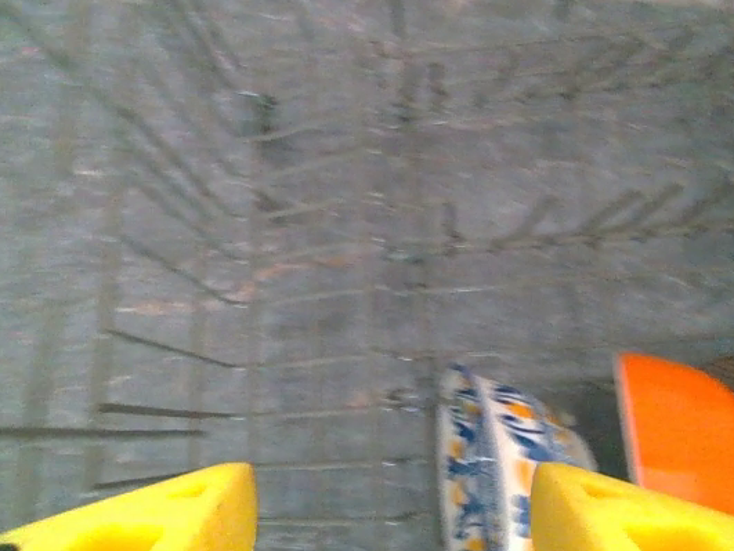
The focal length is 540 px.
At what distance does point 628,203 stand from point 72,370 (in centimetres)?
40.2

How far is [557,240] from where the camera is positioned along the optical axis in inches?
14.14

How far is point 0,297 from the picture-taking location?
1.351ft

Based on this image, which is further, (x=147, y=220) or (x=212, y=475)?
(x=147, y=220)

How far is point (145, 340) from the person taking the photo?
1.256 ft

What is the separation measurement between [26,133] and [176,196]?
0.151 metres

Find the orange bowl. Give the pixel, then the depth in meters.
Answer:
[697,442], 0.199 meters

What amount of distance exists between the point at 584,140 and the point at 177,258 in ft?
0.999

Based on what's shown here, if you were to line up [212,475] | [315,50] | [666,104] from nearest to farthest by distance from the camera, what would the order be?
1. [212,475]
2. [666,104]
3. [315,50]

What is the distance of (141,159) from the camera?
43.0cm

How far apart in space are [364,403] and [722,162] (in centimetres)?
29.3

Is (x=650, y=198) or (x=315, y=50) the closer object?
(x=650, y=198)

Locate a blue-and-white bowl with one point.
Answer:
(492, 513)

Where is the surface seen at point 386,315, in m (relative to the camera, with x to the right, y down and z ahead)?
(0.013, 0.027, 0.362)

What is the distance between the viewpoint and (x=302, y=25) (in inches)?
17.55

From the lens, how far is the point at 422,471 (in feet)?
1.080

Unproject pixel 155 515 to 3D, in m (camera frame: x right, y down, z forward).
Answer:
(-0.028, 0.032, 0.072)

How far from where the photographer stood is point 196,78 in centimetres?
44.5

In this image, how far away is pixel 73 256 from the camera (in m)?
0.413
